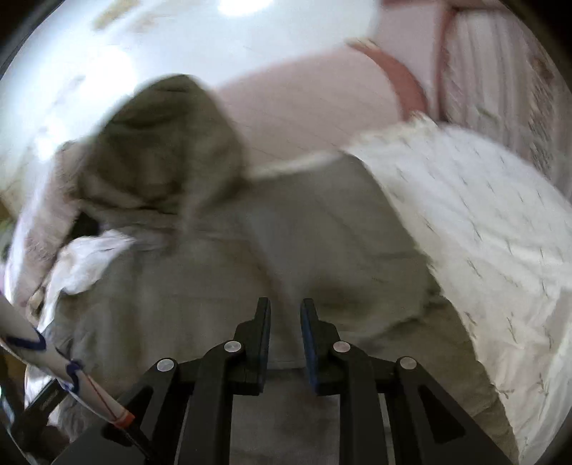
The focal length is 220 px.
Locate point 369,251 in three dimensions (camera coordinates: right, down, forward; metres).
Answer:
(0.071, 0.004, 0.173)

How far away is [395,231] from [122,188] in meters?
0.34

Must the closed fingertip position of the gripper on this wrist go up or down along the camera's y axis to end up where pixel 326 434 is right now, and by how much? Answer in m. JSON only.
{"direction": "down", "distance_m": 0.093}

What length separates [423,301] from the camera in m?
0.14

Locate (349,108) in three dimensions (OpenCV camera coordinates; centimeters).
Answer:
(13.2, -27.4, 36.2)

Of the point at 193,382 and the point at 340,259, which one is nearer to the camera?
the point at 193,382

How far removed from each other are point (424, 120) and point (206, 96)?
474mm

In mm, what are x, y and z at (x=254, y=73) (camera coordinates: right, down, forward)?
(-82, -488, 475)

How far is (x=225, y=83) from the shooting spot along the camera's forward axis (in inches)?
19.20

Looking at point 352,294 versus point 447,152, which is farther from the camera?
point 447,152

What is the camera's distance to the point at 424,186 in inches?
11.04

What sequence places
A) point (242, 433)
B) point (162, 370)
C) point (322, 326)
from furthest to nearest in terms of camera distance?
point (242, 433) → point (322, 326) → point (162, 370)

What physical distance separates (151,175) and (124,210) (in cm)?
7.3

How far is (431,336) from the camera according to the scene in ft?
0.43

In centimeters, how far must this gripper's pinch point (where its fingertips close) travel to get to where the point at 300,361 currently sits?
5.4

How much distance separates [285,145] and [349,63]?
0.27 metres

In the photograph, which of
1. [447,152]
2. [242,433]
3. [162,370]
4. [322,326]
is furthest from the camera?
[447,152]

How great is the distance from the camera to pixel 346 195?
0.717 ft

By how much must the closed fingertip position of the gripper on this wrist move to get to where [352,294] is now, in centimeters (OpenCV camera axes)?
(5.1, -0.1, 2.9)

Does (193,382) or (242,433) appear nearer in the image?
(193,382)

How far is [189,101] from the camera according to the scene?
221 millimetres

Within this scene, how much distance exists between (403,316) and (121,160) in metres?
0.35

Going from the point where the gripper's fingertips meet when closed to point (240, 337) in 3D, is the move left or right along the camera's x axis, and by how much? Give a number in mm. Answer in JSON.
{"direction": "left", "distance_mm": 19}

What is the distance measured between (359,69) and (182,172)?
0.43 m

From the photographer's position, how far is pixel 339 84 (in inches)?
13.91

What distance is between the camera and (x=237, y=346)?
0.248 feet

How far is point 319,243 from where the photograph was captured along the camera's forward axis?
19.3 centimetres
